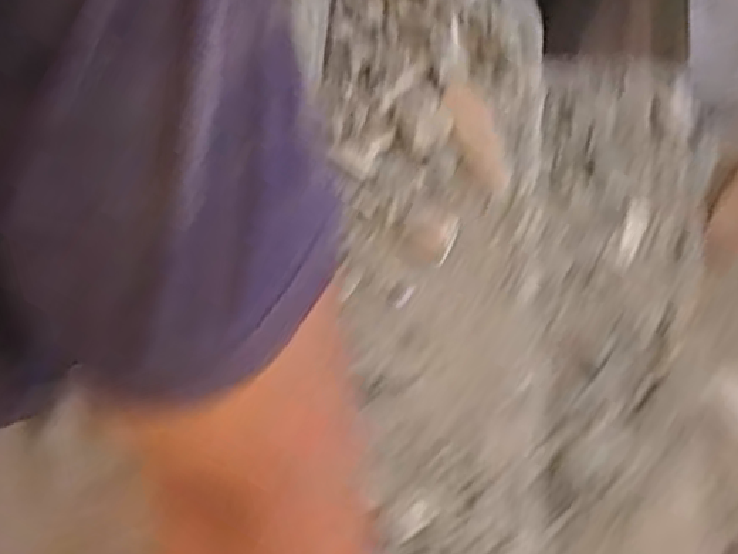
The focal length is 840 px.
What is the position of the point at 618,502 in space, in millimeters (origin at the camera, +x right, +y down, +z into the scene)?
(322, 291, 1090)

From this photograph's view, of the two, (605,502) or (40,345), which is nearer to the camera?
(40,345)

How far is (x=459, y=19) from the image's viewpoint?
0.994 meters

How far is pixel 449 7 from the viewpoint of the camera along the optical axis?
988 mm

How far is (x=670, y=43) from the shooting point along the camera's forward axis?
1976 millimetres

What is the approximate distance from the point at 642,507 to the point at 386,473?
0.367m

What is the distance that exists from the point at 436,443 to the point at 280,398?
18.7cm

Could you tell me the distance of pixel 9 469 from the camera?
488 mm

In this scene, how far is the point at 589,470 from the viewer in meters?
1.086

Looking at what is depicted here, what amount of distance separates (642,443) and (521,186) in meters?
0.386

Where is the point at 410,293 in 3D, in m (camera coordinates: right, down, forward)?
(0.047, 0.018, 0.951)

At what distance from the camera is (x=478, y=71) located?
3.232ft

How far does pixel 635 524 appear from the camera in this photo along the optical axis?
1.090m

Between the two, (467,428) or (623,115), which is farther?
(623,115)

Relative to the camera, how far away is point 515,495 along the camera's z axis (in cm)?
91.9

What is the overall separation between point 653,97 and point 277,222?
117.5 cm

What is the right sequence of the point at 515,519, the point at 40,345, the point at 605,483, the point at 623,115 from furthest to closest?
the point at 623,115, the point at 605,483, the point at 515,519, the point at 40,345

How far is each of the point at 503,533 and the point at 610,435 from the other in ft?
0.812

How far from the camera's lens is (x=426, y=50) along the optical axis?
99.6 cm

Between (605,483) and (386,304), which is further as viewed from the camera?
(605,483)

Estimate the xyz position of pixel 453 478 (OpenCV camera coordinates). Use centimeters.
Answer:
(9.4, 22.3, 93.6)

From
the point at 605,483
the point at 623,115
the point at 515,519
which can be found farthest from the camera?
the point at 623,115

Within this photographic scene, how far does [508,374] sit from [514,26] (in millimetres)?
424
